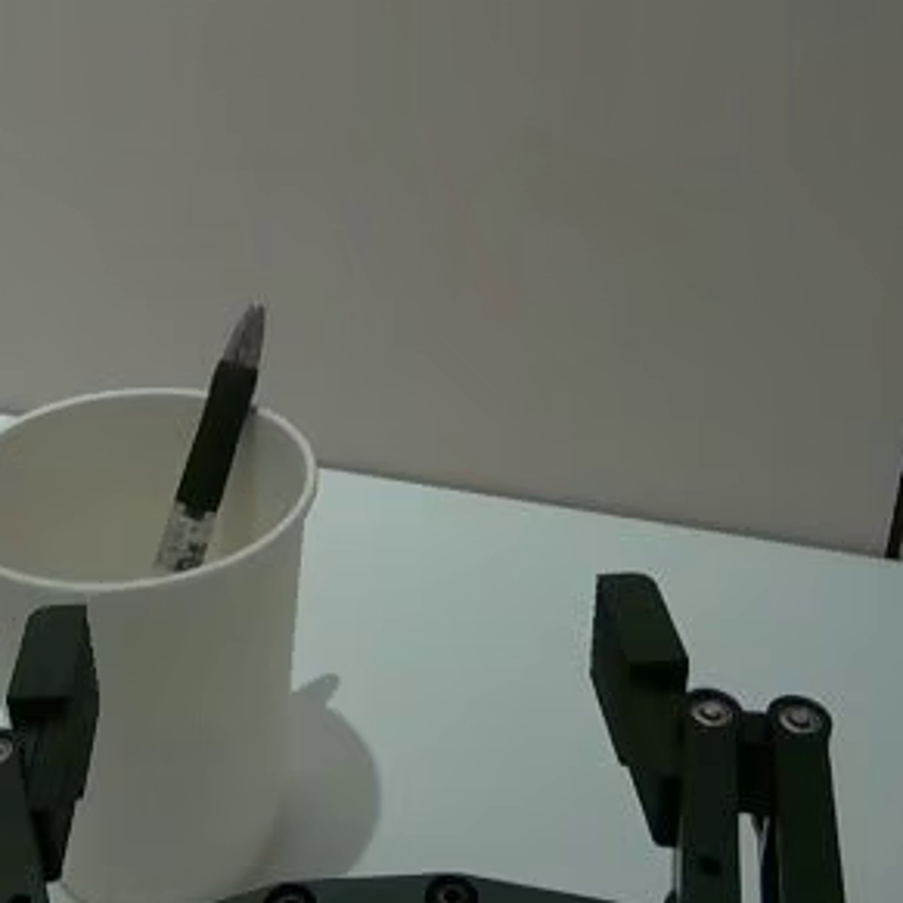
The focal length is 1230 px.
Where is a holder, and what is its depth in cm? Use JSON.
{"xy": [184, 705], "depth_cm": 27.7}
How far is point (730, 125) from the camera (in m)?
0.411
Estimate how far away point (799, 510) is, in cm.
45.4
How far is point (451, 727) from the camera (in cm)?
37.2
